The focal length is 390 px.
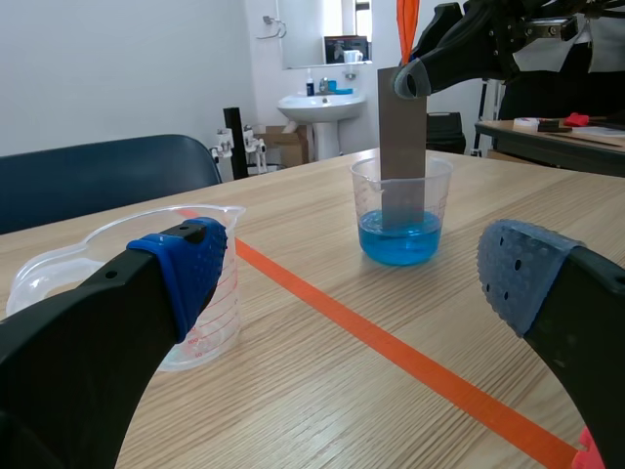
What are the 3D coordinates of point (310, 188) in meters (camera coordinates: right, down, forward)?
(-0.009, -0.086, 0.620)

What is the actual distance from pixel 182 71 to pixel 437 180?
2.358 meters

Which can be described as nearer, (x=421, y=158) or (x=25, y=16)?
(x=421, y=158)

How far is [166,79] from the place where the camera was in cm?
224.2

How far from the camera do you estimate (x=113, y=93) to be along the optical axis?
2.108m

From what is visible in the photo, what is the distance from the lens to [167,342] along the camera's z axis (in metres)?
0.098

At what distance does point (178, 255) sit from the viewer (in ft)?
0.318

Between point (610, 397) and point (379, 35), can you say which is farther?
point (379, 35)

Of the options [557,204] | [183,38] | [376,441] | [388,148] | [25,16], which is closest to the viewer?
[376,441]

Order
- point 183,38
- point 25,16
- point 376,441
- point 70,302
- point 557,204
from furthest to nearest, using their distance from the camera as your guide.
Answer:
point 183,38 > point 25,16 > point 557,204 > point 376,441 > point 70,302

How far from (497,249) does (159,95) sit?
98.53 inches

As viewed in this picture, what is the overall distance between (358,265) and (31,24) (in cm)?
229.6

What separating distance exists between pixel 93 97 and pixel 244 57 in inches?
37.37

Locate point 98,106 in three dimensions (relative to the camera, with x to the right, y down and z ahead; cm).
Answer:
(-119.4, -74.3, 208.6)

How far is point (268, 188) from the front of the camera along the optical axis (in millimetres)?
631

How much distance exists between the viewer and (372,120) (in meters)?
2.741

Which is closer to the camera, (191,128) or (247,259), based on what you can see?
(247,259)

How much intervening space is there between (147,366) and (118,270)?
24 mm

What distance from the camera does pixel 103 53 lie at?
2027mm

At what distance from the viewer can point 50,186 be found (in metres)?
0.645

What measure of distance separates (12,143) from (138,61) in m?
0.775

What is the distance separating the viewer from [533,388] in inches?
8.57

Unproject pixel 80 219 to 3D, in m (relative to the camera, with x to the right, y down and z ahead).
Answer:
(-0.329, -0.031, 0.532)
